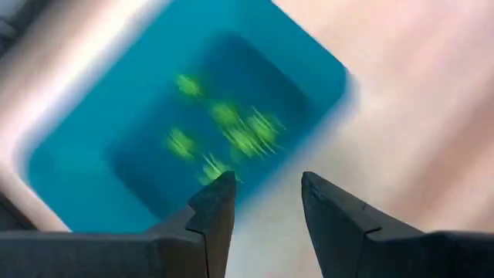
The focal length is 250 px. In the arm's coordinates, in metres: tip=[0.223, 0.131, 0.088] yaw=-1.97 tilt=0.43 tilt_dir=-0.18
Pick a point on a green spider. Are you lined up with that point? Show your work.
Green spider: at (182, 146)
Spot straight below the gripper: (272, 172)
Gap right in the picture ≈ -0.078 m
Gap up in the picture ≈ 0.023 m
Picture right, in the arm's axes = (cos(yaw), sin(yaw)) = (cos(-1.97), sin(-1.97)) = (-0.389, -0.921)
Picture up, in the arm's axes = (-sin(yaw), cos(yaw)) = (0.921, -0.389)
Move = gap right · picture right + gap up · picture up = -0.078 · (-0.389, -0.921) + 0.023 · (0.921, -0.389) = (0.052, 0.063) m
Goal = tip + move = (0.223, 0.131) + (0.052, 0.063) = (0.275, 0.194) m
Distance to move = √(0.052² + 0.063²) = 0.082 m
Lined up (within 0.02 m)? 0.082 ≥ 0.02, so no
